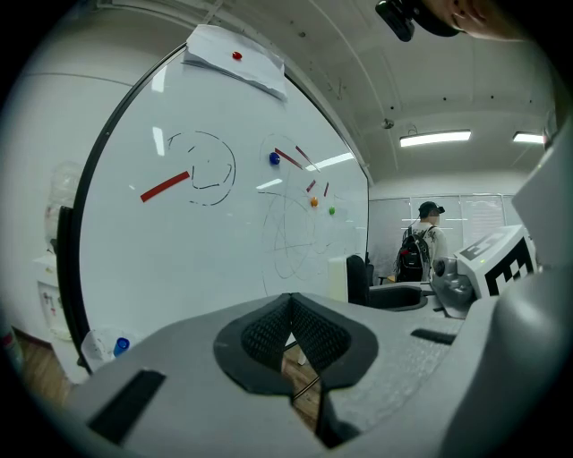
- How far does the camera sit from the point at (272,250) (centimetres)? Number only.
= 30.0
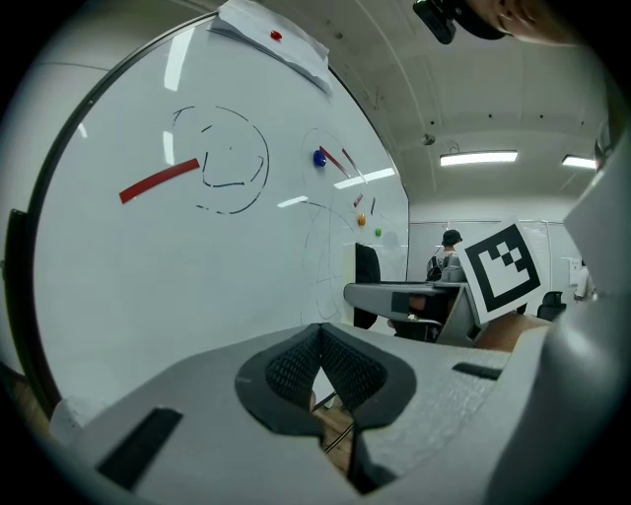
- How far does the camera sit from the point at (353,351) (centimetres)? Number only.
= 7.0
